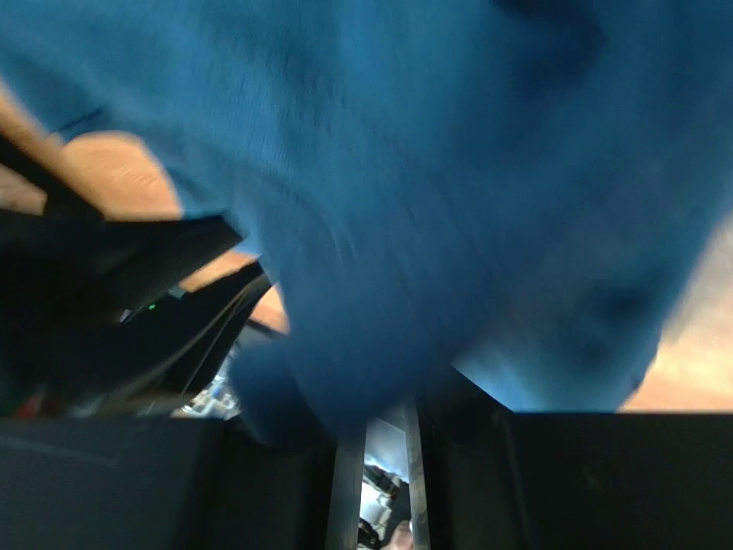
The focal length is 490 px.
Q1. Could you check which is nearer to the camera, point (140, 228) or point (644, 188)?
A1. Point (644, 188)

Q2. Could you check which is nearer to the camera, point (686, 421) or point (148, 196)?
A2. Point (686, 421)

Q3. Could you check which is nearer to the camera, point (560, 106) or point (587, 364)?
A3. Point (560, 106)

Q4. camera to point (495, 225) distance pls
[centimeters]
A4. Approximately 12.1cm

